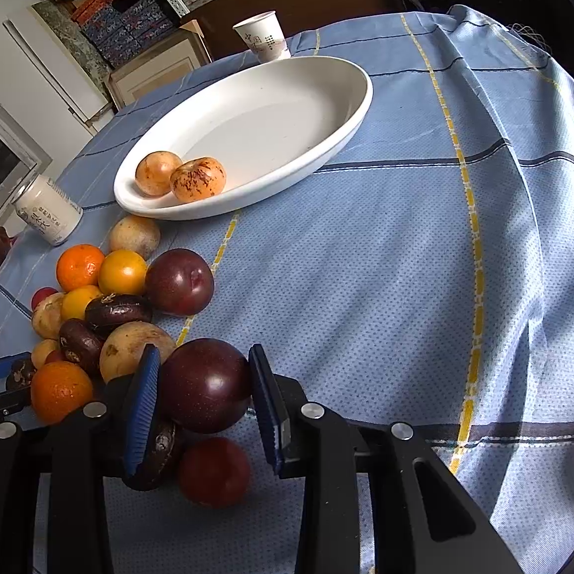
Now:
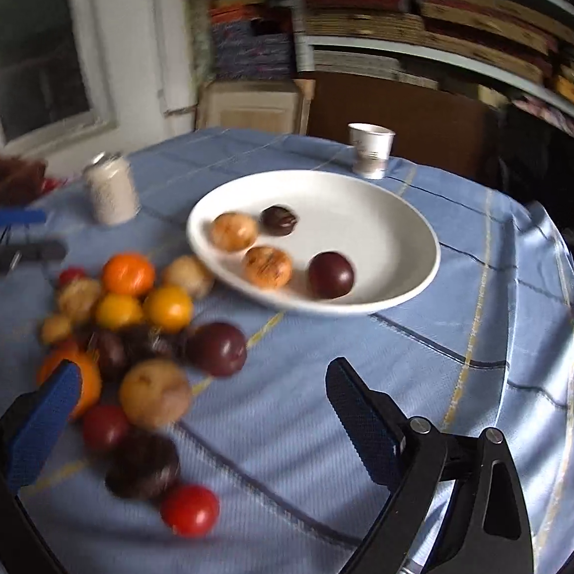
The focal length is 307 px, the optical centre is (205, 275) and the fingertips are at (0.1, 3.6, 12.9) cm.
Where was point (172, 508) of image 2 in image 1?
[192, 481]
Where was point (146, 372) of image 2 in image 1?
[110, 342]
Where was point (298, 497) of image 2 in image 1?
[338, 403]
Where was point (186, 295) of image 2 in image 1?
[133, 252]
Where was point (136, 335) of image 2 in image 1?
[94, 313]
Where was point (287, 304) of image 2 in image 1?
[227, 198]
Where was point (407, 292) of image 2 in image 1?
[347, 121]
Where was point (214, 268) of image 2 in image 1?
[149, 212]
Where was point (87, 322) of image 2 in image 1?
[64, 331]
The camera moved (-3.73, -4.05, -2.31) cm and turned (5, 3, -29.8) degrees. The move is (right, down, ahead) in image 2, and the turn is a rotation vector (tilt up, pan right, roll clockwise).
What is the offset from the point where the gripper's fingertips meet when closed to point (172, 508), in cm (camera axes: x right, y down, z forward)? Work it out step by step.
Match in image 1: (192, 481)
Lens distortion: too large to triangulate
Estimated depth ≈ 11.6 cm
Right of the camera ≈ -1.6 cm
Down from the camera ≈ 11.2 cm
Offset = (right, down, depth) − fingertips = (-1.6, 11.2, 11.6) − (0.1, 3.6, 12.9) = (-1.7, 7.6, -1.3) cm
Between the fingers? no
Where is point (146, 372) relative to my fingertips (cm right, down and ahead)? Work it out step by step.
Match in image 1: (110, 342)
Lens distortion: small
Without the rotation = (110, 342) rotated by (-5, -3, 29.8) degrees = (63, 308)
Parallax in x = 63 − 146 = -83 px
Pixels from centre = 63 − 205 = -142 px
Depth = (focal length × move right − pixels from centre × move ahead) / parallax = (307 × (-3.73) − (-142) × (-2.31)) / (-83) = (-1145.11 − 328.02) / (-83) = -1473.13 / (-83) = 17.7 cm
Right of the camera ≈ -3.6 cm
Down from the camera ≈ 5.9 cm
Offset = (right, down, depth) − fingertips = (-3.6, 5.9, 17.7) − (0.1, 3.6, 12.9) = (-3.7, 2.3, 4.8) cm
Between the fingers? no
